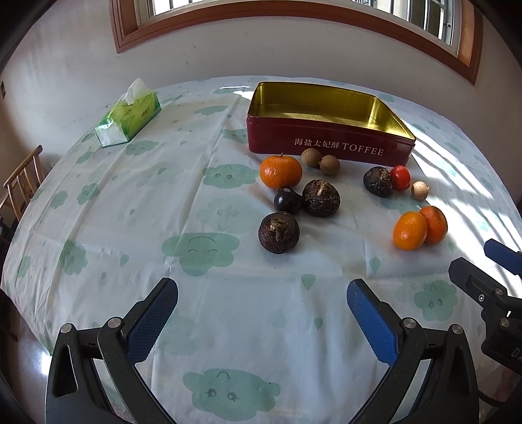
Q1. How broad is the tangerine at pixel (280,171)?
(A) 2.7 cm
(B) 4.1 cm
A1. B

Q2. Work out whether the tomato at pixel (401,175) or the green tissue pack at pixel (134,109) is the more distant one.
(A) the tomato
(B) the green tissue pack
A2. B

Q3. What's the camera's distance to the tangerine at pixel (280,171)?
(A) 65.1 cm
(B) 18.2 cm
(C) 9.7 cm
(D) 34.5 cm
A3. B

